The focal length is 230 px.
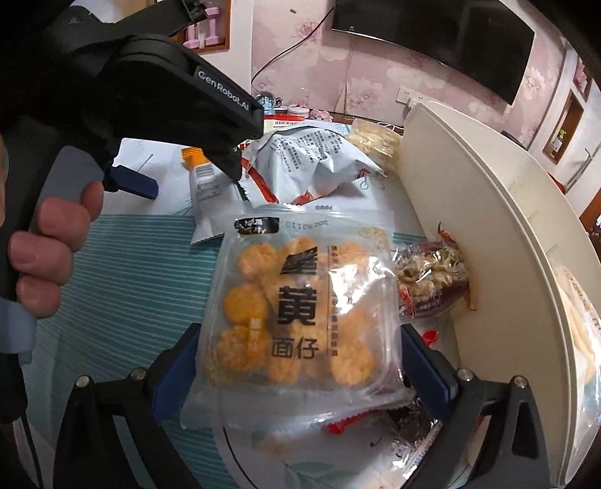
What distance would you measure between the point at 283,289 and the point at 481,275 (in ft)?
0.367

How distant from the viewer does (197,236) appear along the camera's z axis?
0.151 metres

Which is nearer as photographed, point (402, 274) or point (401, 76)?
point (402, 274)

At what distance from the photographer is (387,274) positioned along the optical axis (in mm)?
115

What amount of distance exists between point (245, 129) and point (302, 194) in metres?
0.076

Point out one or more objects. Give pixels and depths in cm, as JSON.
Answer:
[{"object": "brown nut packet", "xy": [431, 282], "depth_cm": 12.2}, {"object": "cream bin", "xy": [488, 225], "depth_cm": 9.5}]

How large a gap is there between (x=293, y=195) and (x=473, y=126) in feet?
0.765

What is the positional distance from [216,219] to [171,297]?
62mm

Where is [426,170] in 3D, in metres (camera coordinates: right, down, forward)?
(0.101, -0.071, 0.156)

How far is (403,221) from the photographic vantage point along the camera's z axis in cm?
19.2

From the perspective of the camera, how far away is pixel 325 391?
8.8cm

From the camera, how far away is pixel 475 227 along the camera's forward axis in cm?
10.6

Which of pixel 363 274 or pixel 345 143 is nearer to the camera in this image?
pixel 363 274

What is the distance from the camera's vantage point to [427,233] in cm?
16.5

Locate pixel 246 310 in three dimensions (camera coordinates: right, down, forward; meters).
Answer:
(-0.025, 0.024, 0.103)

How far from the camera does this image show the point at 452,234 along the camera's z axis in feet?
0.428

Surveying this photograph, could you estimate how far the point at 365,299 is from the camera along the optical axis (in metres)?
0.107

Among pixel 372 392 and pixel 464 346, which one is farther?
pixel 464 346
